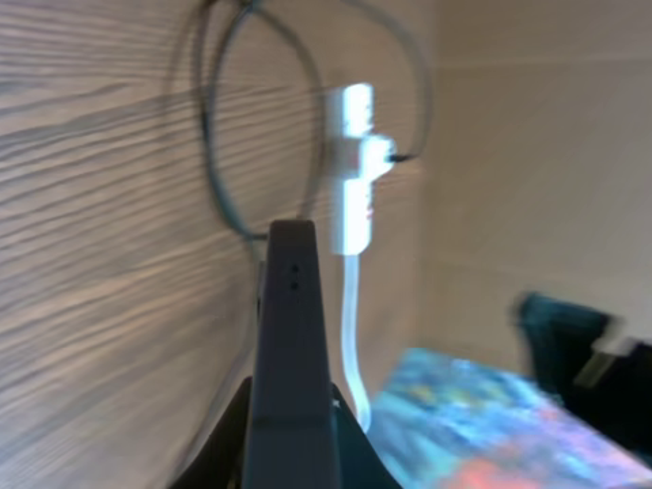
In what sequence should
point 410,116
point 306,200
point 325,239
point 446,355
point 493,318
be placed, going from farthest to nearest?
1. point 446,355
2. point 493,318
3. point 410,116
4. point 325,239
5. point 306,200

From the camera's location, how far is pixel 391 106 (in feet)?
2.231

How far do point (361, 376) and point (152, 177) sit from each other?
0.549 metres

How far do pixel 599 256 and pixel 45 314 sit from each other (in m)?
0.840

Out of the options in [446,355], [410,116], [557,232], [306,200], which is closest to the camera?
[306,200]

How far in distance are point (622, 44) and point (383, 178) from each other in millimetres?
413

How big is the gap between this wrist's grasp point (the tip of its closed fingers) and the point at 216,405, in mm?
342

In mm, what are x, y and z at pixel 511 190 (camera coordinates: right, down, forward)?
(338, -98, 831)

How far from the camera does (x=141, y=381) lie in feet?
1.046

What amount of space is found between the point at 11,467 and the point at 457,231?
2.663 ft

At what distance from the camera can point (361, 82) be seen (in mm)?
575

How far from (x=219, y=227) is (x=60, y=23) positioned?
0.184m

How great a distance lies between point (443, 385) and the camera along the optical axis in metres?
1.022

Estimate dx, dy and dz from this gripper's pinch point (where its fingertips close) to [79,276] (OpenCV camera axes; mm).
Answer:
(-145, -14, 167)

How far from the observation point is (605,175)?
0.754m

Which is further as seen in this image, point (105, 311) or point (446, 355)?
point (446, 355)

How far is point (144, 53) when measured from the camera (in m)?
0.279

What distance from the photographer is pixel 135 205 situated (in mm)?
290

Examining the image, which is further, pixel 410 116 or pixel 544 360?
pixel 410 116

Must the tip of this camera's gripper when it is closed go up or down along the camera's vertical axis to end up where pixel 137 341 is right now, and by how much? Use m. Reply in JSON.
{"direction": "down", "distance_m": 0.036}

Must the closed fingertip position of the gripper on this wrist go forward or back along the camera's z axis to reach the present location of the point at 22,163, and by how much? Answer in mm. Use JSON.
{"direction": "forward", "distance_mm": 128}

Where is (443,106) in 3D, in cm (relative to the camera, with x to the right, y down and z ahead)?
(21.9, -25.9, 84.4)

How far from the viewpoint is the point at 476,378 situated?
3.209 ft

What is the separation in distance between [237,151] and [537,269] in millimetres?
679

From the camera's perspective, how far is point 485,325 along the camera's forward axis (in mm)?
933

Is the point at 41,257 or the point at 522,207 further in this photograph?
the point at 522,207

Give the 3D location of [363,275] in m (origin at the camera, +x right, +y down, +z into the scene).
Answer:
(0.055, 0.046, 0.674)
